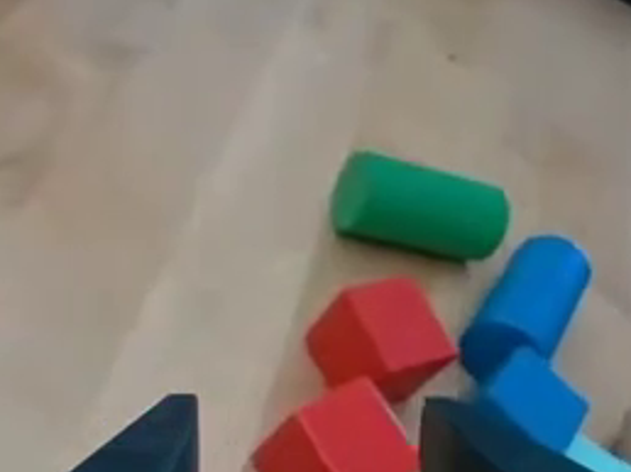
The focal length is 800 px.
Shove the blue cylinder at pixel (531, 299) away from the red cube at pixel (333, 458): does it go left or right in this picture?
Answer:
right
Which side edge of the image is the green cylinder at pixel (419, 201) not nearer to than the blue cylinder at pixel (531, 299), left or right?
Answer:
right
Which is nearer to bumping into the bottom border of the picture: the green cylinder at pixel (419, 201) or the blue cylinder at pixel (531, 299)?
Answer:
the blue cylinder
